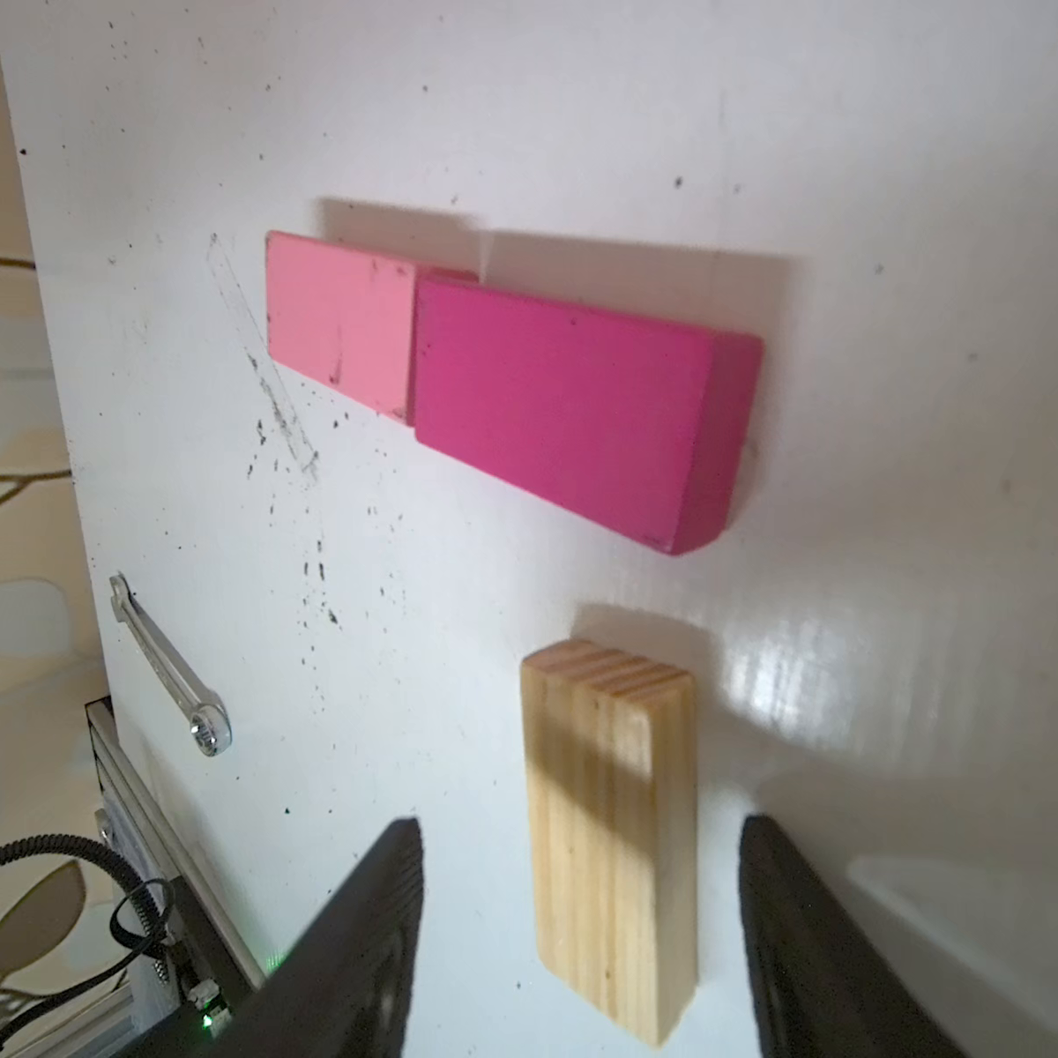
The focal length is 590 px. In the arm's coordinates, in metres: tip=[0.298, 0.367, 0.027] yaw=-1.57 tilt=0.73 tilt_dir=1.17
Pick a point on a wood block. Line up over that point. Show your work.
Wood block: at (606, 707)
Where the gripper would land: (604, 833)
Gap right in the image ~ 0.000 m
Gap up in the image ~ 0.022 m
Image right, in the arm's axes = (cos(yaw), sin(yaw)) = (cos(-1.57), sin(-1.57)) = (0.001, -1.000)
Image up, in the arm's axes = (-sin(yaw), cos(yaw)) = (1.000, 0.001)
Move = gap right * image right + gap up * image up = 0.000 * (0.001, -1.000) + 0.022 * (1.000, 0.001) = (0.022, 0.000) m
Target = tip + move = (0.298, 0.367) + (0.022, 0.000) = (0.320, 0.367) m
Distance to move = sqrt(0.022**2 + 0.000**2) = 0.022 m
Lined up to begin with (within 0.02 m)? 0.022 >= 0.02, so no
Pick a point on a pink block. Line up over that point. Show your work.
Pink block: at (594, 406)
Where the gripper would land: (604, 833)
Gap right in the image ~ 0.001 m
Gap up in the image ~ 0.067 m
Image right, in the arm's axes = (cos(yaw), sin(yaw)) = (cos(-1.57), sin(-1.57)) = (0.001, -1.000)
Image up, in the arm's axes = (-sin(yaw), cos(yaw)) = (1.000, 0.001)
Move = gap right * image right + gap up * image up = 0.001 * (0.001, -1.000) + 0.067 * (1.000, 0.001) = (0.067, -0.001) m
Target = tip + move = (0.298, 0.367) + (0.067, -0.001) = (0.365, 0.366) m
Distance to move = sqrt(0.067**2 + (-0.001)**2) = 0.067 m
Lined up to begin with (within 0.02 m)? 0.067 >= 0.02, so no
